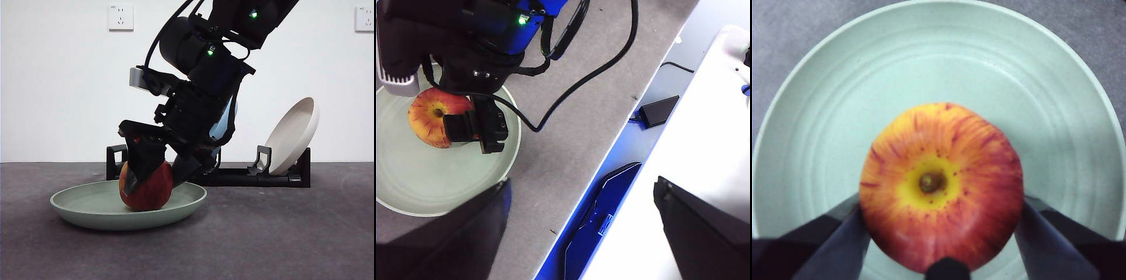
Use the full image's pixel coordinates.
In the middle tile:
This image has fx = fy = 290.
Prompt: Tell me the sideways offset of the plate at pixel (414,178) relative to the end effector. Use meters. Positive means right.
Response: -0.210

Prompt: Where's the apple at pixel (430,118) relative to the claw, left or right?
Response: left

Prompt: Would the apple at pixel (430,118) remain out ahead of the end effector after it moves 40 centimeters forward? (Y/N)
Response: N

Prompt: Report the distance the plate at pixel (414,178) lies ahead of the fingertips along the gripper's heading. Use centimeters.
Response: 20.0

